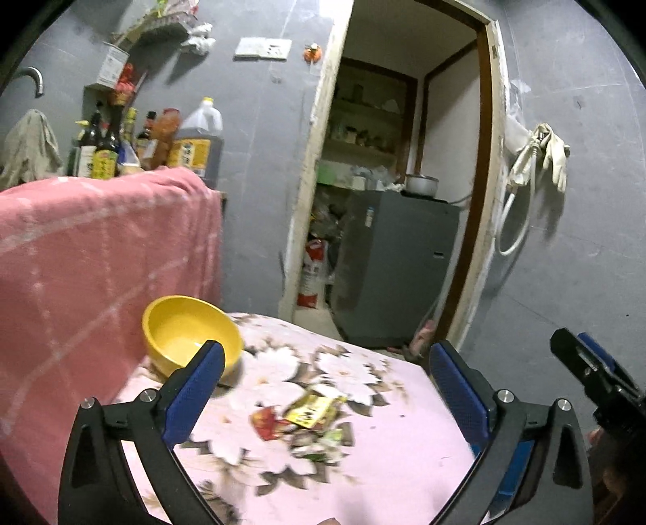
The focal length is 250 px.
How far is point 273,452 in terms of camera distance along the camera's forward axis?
218 mm

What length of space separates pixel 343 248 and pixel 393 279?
0.444m

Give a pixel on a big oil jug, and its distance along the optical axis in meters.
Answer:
(197,141), 0.472 meters

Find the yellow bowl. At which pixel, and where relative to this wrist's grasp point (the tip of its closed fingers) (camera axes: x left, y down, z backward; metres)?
[181, 327], offset (0.215, 0.049, -0.195)

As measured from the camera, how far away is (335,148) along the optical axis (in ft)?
6.122

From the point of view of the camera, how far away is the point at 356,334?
129.7 centimetres

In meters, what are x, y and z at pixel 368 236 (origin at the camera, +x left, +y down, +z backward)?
(-0.214, -0.175, -1.186)

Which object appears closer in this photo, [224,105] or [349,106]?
[224,105]

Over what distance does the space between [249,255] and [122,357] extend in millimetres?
529

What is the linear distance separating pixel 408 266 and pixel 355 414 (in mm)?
1008

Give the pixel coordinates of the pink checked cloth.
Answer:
(101, 258)

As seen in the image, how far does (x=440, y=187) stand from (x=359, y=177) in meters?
0.757

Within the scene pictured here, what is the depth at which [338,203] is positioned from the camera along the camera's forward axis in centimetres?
170.4

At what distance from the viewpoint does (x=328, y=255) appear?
1750mm

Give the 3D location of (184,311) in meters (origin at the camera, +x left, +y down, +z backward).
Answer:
(0.212, 0.059, -0.330)

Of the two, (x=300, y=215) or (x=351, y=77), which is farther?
(x=351, y=77)

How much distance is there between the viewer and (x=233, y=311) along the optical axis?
2.504ft

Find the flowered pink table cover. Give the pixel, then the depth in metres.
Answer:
[363,435], 0.267 metres

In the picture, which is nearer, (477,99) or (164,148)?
(164,148)

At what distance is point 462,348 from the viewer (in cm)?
94.2

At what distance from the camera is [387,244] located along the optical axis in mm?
1150
